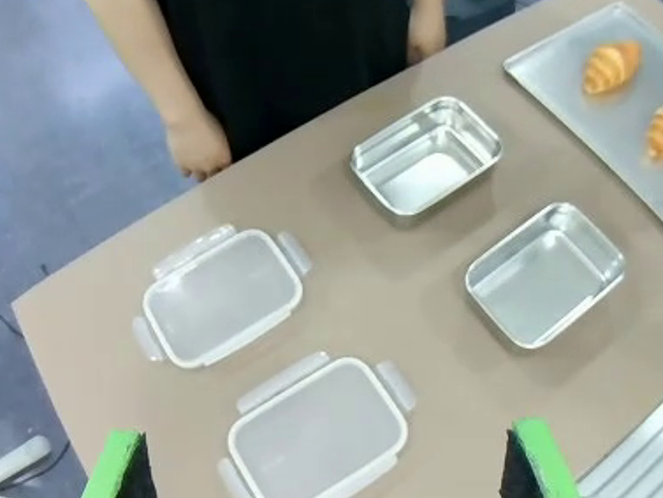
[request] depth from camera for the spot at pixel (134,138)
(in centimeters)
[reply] About 207.4 centimeters from the camera.
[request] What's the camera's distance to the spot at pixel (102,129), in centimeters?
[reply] Around 210.2 centimeters.
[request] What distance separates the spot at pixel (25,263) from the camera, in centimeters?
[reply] Depth: 188.3 centimeters.
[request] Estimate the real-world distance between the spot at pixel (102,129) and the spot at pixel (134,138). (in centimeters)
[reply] It comes to 13.8 centimeters.
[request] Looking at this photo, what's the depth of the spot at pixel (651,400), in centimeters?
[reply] 69.7 centimeters.
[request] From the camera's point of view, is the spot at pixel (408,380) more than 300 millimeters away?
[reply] yes
